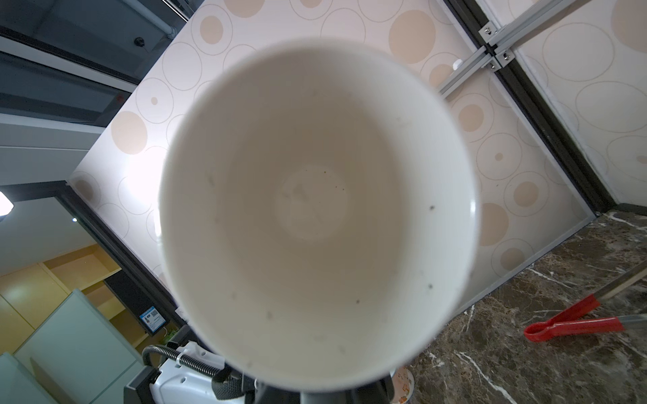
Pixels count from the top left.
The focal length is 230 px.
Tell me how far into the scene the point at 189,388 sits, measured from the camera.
25.3 centimetres.
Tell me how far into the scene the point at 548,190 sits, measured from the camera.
54.9 centimetres.
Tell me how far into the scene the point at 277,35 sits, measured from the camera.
54.3 centimetres.
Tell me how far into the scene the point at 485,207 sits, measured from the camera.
56.6 centimetres.
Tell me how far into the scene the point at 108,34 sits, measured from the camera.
204.1 centimetres.
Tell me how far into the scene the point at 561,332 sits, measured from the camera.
37.4 centimetres.
